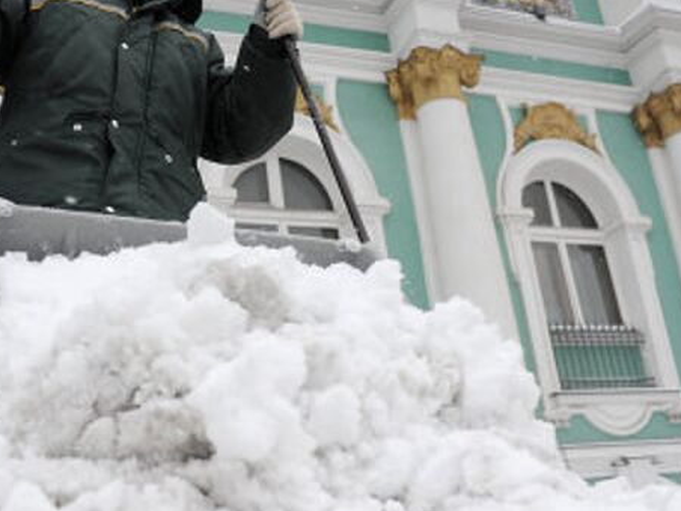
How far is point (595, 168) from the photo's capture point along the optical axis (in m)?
8.49

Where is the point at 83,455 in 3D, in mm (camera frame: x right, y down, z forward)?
(-390, 304, 1329)

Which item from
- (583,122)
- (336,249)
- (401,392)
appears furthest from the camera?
(583,122)

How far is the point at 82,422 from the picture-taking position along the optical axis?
136cm

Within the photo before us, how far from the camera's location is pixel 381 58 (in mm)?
7756

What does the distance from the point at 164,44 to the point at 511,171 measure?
5900 millimetres

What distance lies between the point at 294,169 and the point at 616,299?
3.30m

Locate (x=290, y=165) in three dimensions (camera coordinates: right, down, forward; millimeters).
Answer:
(-430, -767, 7494)

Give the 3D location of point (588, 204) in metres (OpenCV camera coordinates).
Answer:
(2.40, -0.50, 8.69)

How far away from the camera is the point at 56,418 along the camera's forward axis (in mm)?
1364

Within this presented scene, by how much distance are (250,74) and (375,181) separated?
4.77 metres

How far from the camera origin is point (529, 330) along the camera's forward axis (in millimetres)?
7392

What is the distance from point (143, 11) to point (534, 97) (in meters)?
6.52

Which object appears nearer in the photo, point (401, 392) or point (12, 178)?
point (401, 392)

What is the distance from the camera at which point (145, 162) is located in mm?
2257

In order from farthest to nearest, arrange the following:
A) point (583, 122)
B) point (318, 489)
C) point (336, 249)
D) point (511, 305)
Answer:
point (583, 122)
point (511, 305)
point (336, 249)
point (318, 489)

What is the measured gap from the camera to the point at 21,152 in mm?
2182

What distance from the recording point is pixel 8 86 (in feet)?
7.75

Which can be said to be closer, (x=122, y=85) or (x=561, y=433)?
(x=122, y=85)

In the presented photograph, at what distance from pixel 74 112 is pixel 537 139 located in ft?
21.6

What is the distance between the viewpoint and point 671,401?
25.5 ft

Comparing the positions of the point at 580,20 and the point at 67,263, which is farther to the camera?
the point at 580,20

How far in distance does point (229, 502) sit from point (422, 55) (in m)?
6.61
